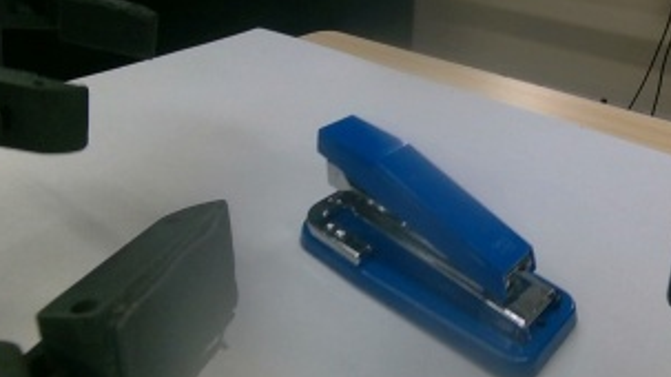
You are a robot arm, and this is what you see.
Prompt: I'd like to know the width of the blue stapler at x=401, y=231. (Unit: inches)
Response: approx. 2 in

